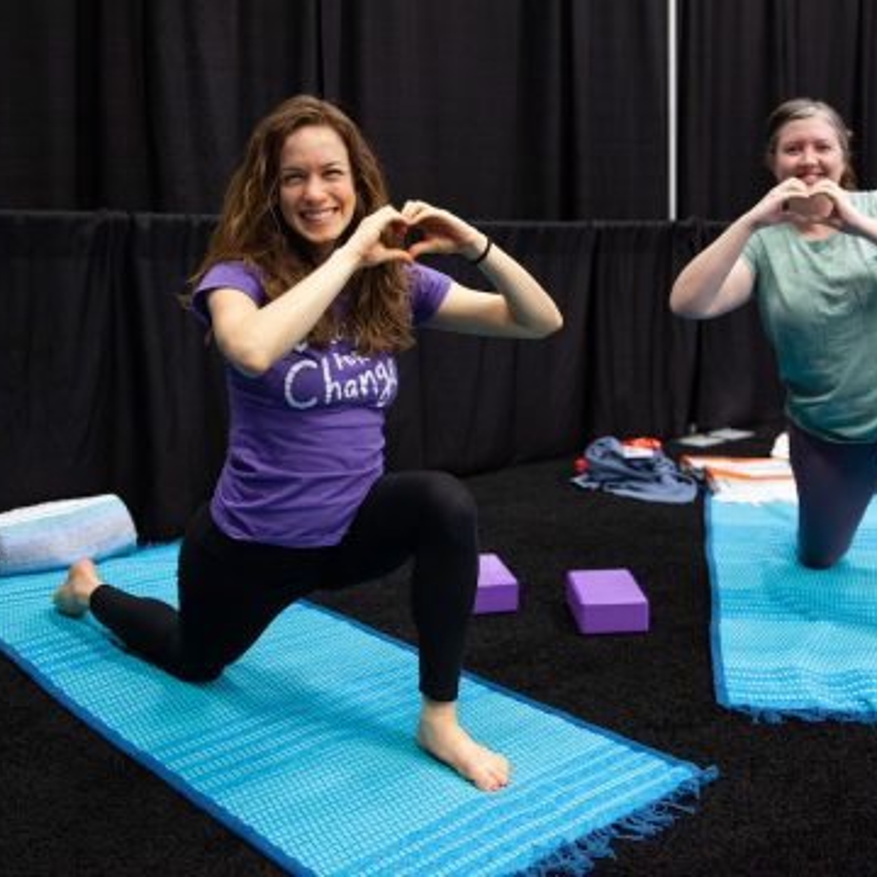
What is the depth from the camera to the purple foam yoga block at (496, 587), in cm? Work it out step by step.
Opposite edges: (491, 552), (491, 614)
Physical span across the view ≈ 13.6 cm
Span in the image = 614 - 552 = 62 px
Focal length ≈ 1190 px
Depth = focal length · physical span / span in the image = 1190 · 13.6 / 62 = 261.0 cm
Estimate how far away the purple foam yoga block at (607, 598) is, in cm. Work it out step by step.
Opposite edges: (567, 600), (648, 601)
Physical span across the view ≈ 17.1 cm
Span in the image = √((648 - 567)² + (601 - 600)²) = 81 px
Depth = focal length · physical span / span in the image = 1190 · 17.1 / 81 = 251.2 cm
